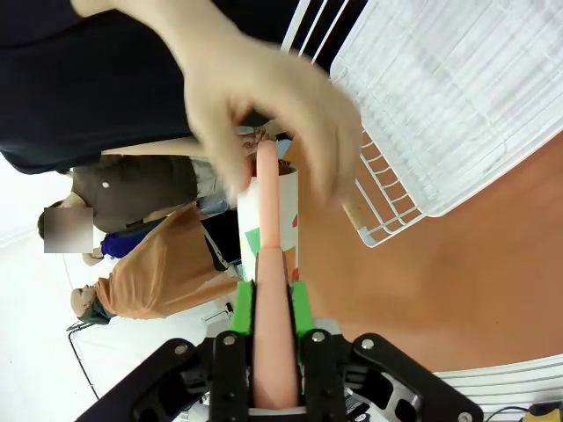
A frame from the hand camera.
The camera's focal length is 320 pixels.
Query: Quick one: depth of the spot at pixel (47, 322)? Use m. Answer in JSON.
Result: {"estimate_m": 3.634}
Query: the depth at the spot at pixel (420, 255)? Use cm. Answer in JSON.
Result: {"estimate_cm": 51.4}
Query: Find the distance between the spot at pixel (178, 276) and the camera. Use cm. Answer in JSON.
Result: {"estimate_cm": 150.5}
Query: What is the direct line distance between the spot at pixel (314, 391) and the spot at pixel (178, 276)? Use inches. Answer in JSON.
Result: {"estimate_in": 60.3}
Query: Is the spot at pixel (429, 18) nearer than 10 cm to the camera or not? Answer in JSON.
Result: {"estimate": false}
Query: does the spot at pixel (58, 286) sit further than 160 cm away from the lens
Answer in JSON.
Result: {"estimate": true}
